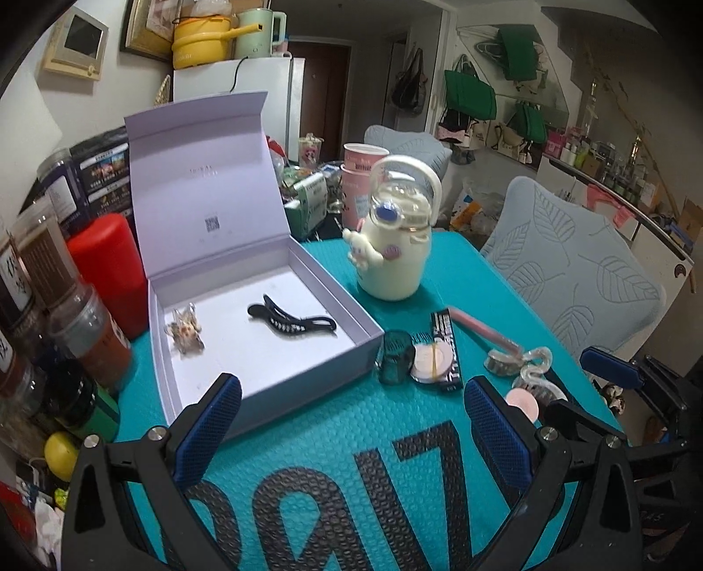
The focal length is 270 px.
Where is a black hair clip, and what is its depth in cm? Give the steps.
Position in the image: (289, 318)
Edge pixels: (249, 305), (322, 331)
Apparent span = sqrt((322 - 249)^2 + (331 - 305)^2) = 77 px
Physical span ≈ 9.8 cm
Distance from the camera = focal length * physical span / apparent span = 270 * 9.8 / 77 = 34.4 cm
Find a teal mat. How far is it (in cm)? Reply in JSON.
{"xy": [352, 439], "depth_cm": 22.9}
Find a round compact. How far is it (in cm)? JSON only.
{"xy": [433, 360], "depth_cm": 27.9}
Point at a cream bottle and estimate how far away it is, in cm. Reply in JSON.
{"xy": [391, 258], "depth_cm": 31.9}
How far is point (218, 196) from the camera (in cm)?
32.9
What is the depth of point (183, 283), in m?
0.322
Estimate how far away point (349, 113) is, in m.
3.097
